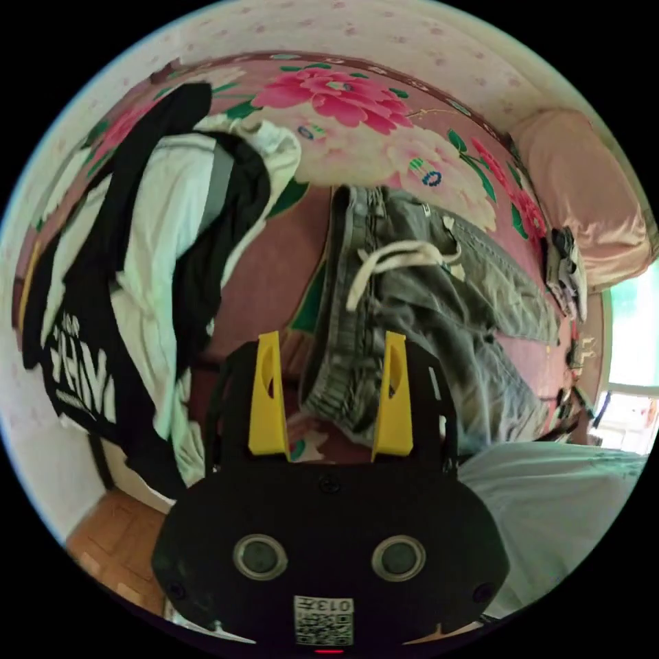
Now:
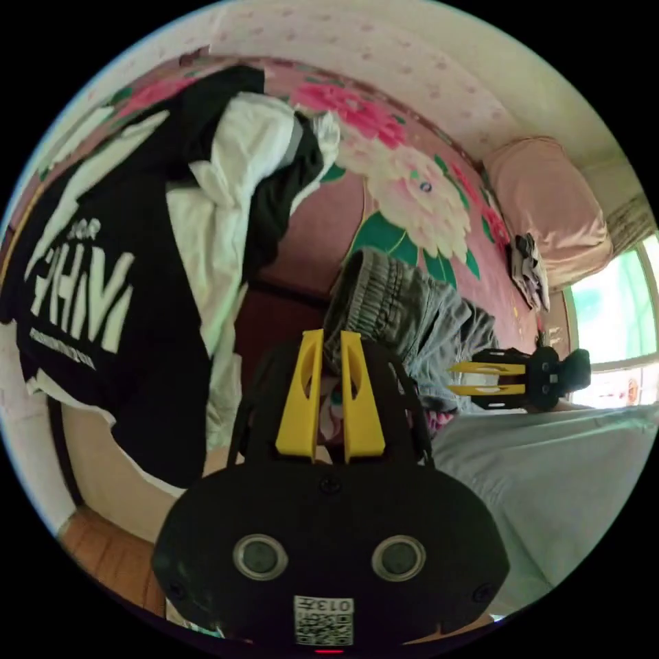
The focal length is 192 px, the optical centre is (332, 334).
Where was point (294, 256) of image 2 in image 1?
[232, 329]
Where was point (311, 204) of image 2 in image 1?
[254, 253]
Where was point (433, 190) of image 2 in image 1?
[443, 181]
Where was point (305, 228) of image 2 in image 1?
[244, 291]
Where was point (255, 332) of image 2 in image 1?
[207, 406]
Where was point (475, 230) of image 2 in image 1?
[502, 226]
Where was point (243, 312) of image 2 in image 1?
[194, 390]
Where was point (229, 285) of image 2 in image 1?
[166, 387]
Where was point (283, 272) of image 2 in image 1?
[223, 349]
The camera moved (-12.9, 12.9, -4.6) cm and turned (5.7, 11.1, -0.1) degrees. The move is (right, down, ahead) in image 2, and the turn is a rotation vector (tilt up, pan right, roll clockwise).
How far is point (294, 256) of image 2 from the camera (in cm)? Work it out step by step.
In image 1: (232, 329)
Lens distortion: too large to triangulate
Depth ≈ 26.1 cm
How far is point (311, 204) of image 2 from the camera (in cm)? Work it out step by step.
In image 1: (254, 253)
Lens distortion: too large to triangulate
Depth ≈ 28.4 cm
